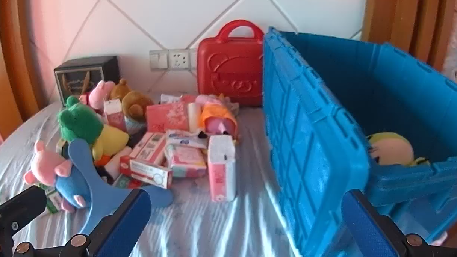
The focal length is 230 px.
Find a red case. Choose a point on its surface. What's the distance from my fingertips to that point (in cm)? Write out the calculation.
Where the fingertips would meet: pixel (248, 186), depth ≈ 12.9 cm
Red case: pixel (229, 63), depth ≈ 70.6 cm
Forward = object depth − fingertip depth = 70.6 − 12.9 = 57.7 cm
Right of the fingertips ≈ -5.5 cm
Down from the fingertips ≈ -21.8 cm
Distance = √(forward² + right² + down²) = √(57.7² + (-5.5)² + (-21.8)²) = 61.9 cm
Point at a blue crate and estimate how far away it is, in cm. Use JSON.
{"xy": [308, 123], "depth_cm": 22.3}
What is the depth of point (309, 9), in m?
0.782
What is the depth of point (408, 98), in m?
0.496
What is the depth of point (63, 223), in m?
0.349
